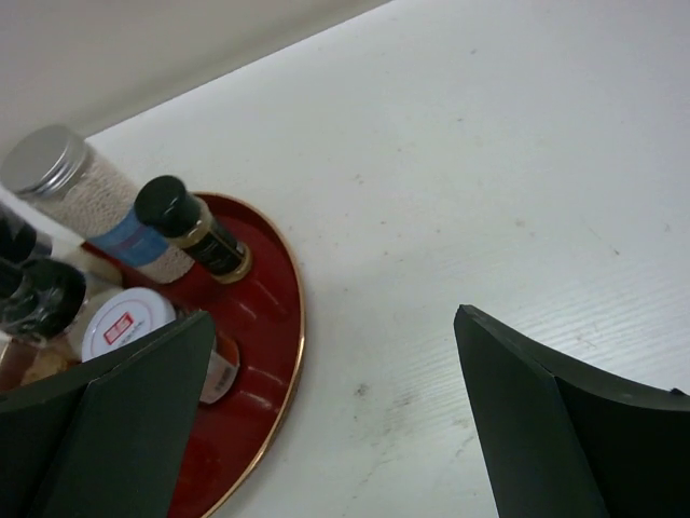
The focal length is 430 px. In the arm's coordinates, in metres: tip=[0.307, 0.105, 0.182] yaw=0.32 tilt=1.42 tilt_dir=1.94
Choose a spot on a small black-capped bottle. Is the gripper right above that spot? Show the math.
Small black-capped bottle: at (166, 207)
Spot straight below the gripper: (417, 409)
Error right in the image ≈ -0.139 m
Error up in the image ≈ 0.120 m
Image right, in the arm's axes = (cos(yaw), sin(yaw)) = (cos(0.32), sin(0.32)) = (0.949, 0.315)
Image up, in the arm's axes = (-sin(yaw), cos(yaw)) = (-0.315, 0.949)
Move = error right × image right + error up × image up = -0.139 × (0.949, 0.315) + 0.120 × (-0.315, 0.949) = (-0.170, 0.070) m
Goal = tip + move = (0.307, 0.105) + (-0.170, 0.070) = (0.137, 0.175) m
Distance to move = √((-0.170)² + 0.070²) = 0.184 m
Lined up (within 0.02 m)? 0.184 ≥ 0.02, so no
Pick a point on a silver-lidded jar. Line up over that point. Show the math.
Silver-lidded jar: at (51, 169)
Spot straight below the gripper: (417, 409)
Error right in the image ≈ -0.196 m
Error up in the image ≈ 0.131 m
Image right, in the arm's axes = (cos(yaw), sin(yaw)) = (cos(0.32), sin(0.32)) = (0.949, 0.315)
Image up, in the arm's axes = (-sin(yaw), cos(yaw)) = (-0.315, 0.949)
Move = error right × image right + error up × image up = -0.196 × (0.949, 0.315) + 0.131 × (-0.315, 0.949) = (-0.227, 0.063) m
Goal = tip + move = (0.307, 0.105) + (-0.227, 0.063) = (0.080, 0.168) m
Distance to move = √((-0.227)² + 0.063²) = 0.236 m
Lined up to begin with (within 0.02 m)? 0.236 ≥ 0.02, so no
